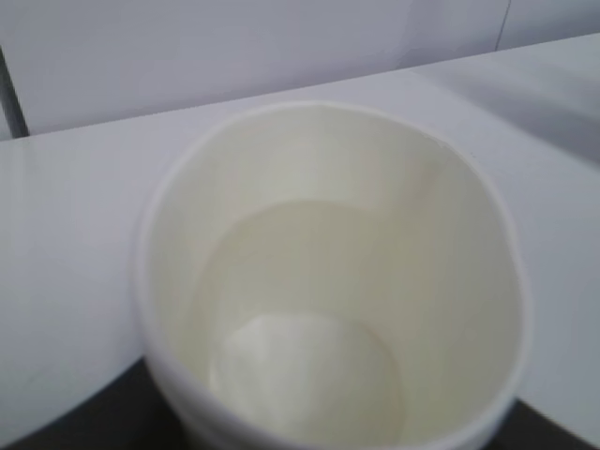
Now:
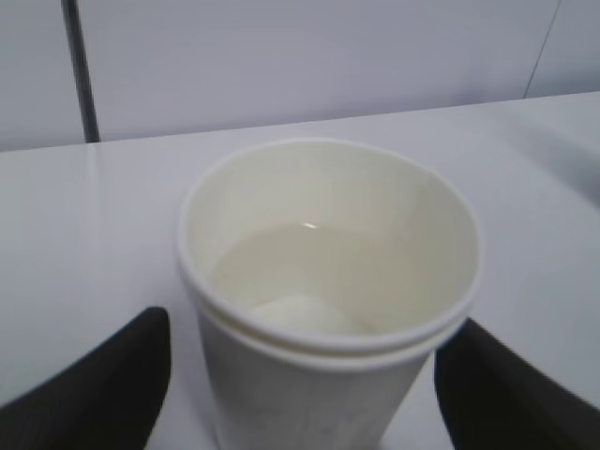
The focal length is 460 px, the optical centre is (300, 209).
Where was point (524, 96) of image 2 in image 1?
[496, 48]
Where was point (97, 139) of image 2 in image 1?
[26, 132]
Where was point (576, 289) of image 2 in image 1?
[571, 255]
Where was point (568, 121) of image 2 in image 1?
[544, 71]
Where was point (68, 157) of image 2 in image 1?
out of view
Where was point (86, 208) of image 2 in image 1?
[12, 216]
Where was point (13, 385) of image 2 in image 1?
out of view
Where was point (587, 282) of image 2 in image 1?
[582, 246]
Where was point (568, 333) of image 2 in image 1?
[568, 306]
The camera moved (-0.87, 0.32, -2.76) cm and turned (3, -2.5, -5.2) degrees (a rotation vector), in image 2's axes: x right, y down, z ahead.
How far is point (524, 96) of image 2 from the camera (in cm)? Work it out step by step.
Match in image 1: (496, 48)
Lens distortion: small
Corrected for the turn = (496, 48) rotated by (-3, 2.5, 5.2) degrees = (530, 91)
Disparity in x = 530 − 524 = 6 px, too small to triangulate
Depth ≈ 45.8 cm
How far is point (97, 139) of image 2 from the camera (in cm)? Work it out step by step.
Match in image 1: (26, 132)
Lens distortion: small
Corrected for the turn = (26, 132) rotated by (-3, 2.5, 5.2) degrees = (61, 135)
Disparity in x = 61 − 97 = -36 px
Pixels from centre = 61 − 300 = -239 px
Depth = (focal length × move right − pixels from centre × move ahead) ÷ disparity = (460 × (-0.87) − (-239) × (-2.76)) ÷ (-36) = (-400.2 − 659.64) ÷ (-36) = -1059.84 ÷ (-36) = 29.4 cm
